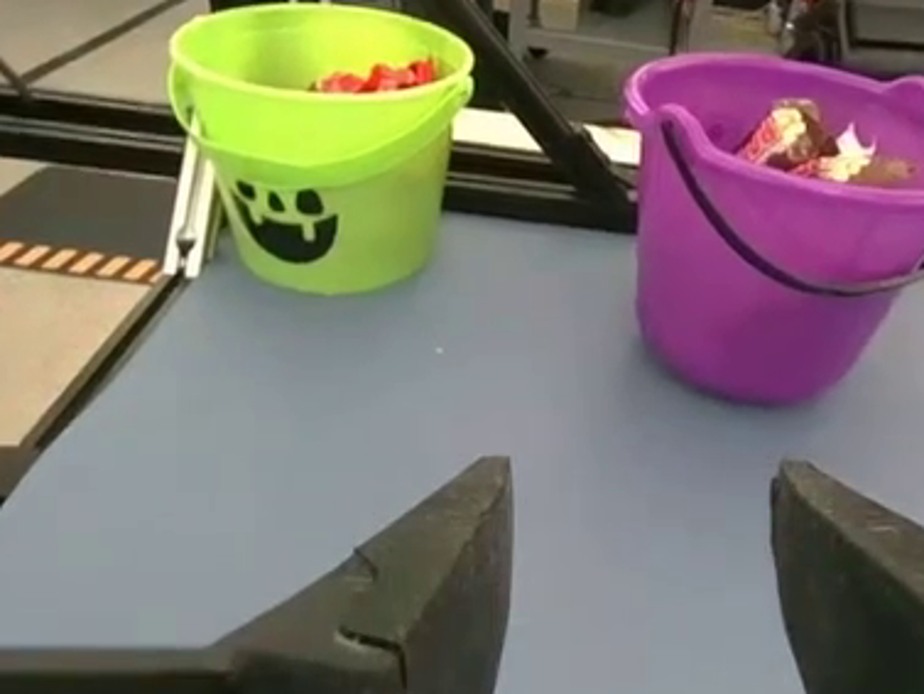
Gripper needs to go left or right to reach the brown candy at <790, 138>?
It's right for the brown candy at <790, 138>.

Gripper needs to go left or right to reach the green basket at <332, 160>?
It's left for the green basket at <332, 160>.

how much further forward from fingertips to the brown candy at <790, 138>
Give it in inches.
The brown candy at <790, 138>: 11.4in.

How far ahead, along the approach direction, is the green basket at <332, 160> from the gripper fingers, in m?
Estimated 0.276m.

